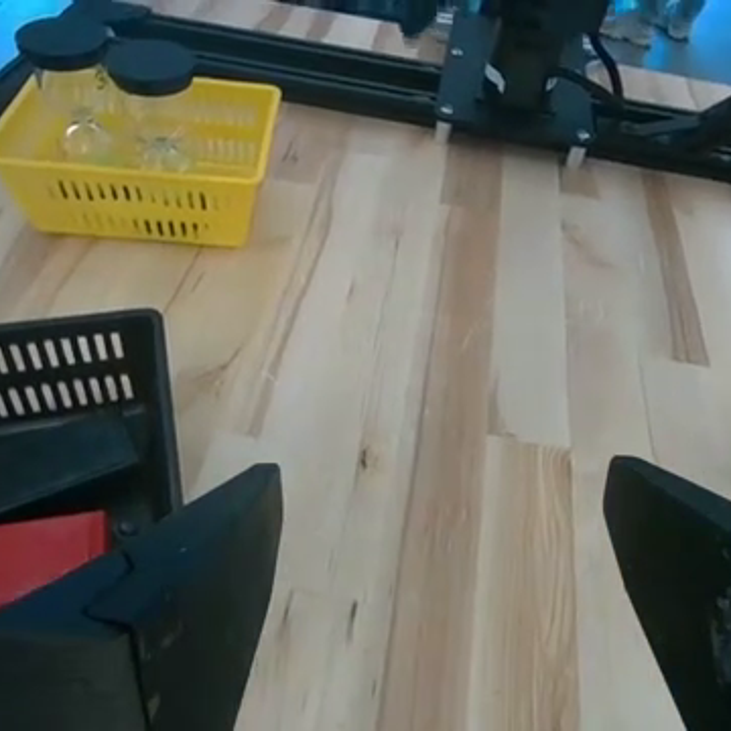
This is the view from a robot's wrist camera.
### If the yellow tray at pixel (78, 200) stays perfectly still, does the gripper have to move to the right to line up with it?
no

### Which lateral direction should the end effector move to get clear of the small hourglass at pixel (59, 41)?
right

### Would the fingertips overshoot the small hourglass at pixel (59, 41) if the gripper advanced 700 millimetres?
yes

